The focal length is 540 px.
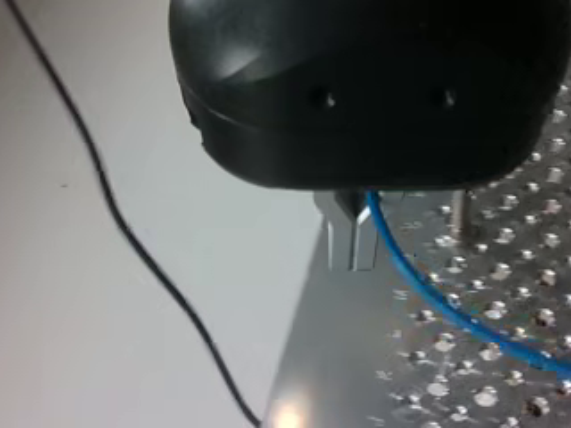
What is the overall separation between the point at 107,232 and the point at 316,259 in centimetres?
13.4

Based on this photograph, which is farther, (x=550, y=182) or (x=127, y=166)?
(x=127, y=166)

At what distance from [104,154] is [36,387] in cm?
15.3

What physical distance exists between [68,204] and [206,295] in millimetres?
125

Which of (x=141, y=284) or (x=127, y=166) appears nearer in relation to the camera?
(x=141, y=284)

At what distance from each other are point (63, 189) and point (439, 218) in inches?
9.46

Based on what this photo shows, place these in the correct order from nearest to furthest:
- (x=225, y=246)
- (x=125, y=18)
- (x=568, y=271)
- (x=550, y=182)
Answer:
(x=568, y=271), (x=550, y=182), (x=225, y=246), (x=125, y=18)

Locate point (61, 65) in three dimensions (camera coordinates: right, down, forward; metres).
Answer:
(-0.173, -0.115, 0.436)

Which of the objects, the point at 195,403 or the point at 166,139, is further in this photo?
the point at 166,139

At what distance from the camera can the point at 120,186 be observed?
34.8cm

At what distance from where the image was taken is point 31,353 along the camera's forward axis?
29.9 cm

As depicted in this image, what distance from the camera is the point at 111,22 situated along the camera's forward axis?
452mm

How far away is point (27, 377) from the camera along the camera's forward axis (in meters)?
0.29

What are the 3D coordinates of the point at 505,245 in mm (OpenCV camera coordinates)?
(107, 15, 258)

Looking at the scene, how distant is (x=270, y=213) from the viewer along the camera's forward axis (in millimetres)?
308

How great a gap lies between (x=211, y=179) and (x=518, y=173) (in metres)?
0.17

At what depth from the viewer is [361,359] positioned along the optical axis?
246mm

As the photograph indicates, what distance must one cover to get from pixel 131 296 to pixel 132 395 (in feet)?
0.18

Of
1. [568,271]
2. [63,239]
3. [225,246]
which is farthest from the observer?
[63,239]

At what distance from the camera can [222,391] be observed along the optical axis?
10.22 inches

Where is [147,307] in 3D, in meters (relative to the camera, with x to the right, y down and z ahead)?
(-0.075, 0.051, 0.297)

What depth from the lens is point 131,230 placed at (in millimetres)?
325

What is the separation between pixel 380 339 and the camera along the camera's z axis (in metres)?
0.25
